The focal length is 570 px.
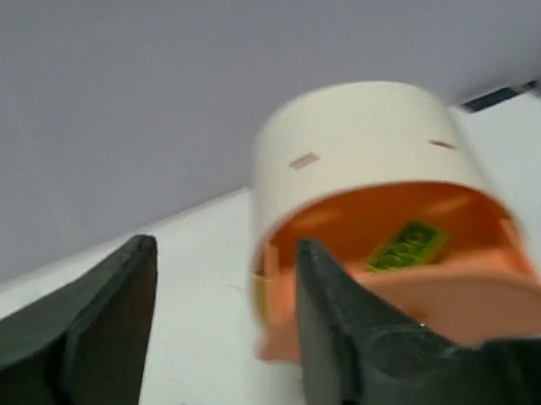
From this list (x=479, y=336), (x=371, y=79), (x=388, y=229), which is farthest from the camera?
(x=371, y=79)

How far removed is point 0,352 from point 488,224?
432 mm

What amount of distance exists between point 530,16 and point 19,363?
1002 millimetres

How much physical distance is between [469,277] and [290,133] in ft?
0.724

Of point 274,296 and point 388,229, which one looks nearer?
point 274,296

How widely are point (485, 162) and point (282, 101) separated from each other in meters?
0.299

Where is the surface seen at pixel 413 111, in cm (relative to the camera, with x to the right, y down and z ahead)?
(12.5, -8.0, 50.2)

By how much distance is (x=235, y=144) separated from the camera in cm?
79.4

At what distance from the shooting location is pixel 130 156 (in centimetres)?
72.9

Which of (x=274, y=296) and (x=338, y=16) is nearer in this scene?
(x=274, y=296)

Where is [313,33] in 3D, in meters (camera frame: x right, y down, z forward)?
(0.057, -0.224, 0.749)

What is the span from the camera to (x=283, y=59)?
2.463 feet

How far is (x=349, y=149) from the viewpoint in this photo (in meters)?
0.459

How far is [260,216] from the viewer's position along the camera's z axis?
18.62 inches

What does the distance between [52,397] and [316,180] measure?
370mm

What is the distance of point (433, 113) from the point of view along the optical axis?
0.515 metres

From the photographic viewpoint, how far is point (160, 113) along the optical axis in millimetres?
713

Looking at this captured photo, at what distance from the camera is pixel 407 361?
0.230 ft

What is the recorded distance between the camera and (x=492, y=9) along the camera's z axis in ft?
2.838

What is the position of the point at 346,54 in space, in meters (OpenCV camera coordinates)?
(0.107, -0.208, 0.792)

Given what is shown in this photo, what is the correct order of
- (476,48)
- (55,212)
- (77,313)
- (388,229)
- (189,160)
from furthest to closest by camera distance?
(476,48) → (189,160) → (55,212) → (388,229) → (77,313)

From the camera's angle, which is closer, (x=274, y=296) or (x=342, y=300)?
(x=342, y=300)

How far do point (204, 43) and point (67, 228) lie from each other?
0.304 metres
